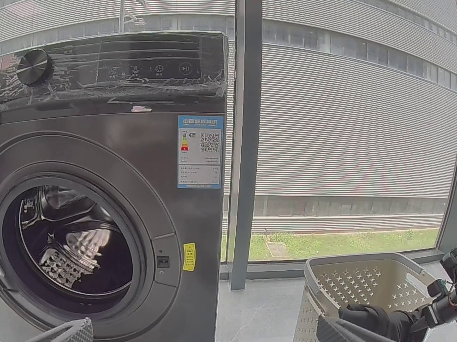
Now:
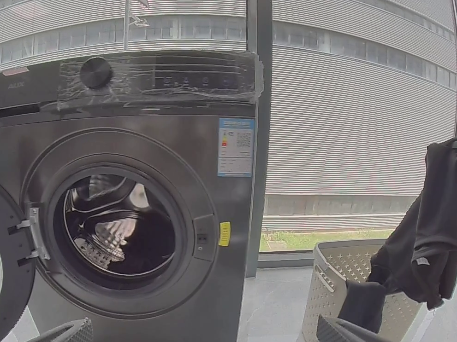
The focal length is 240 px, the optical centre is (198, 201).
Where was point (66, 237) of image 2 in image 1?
[22, 251]
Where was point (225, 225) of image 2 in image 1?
[189, 247]
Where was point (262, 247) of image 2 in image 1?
[253, 255]
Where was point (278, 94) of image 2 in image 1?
[274, 94]
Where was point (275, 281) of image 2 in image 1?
[266, 295]
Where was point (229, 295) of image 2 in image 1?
[199, 323]
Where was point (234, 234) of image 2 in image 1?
[200, 256]
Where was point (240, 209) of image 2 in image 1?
[207, 227]
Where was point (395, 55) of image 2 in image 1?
[398, 50]
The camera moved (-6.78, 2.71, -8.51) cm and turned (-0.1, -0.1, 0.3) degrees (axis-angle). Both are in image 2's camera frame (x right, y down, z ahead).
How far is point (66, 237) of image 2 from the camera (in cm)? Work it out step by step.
In image 1: (22, 251)
Lens distortion: too large to triangulate
Depth by eye ≈ 55.2 cm
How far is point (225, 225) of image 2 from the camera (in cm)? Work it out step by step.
In image 1: (189, 247)
Lens distortion: small
Without the rotation = (189, 247) rotated by (0.1, 0.1, -0.3) degrees = (190, 247)
Disparity in x = 190 - 225 = -35 px
Pixels from centre = 190 - 198 = -8 px
Depth = (focal length * move right - pixels from centre * move ahead) / disparity = (240 * (-6.78) - (-8) * (-8.51)) / (-35) = (-1627.2 - 68.08) / (-35) = -1695.28 / (-35) = 48.4 cm
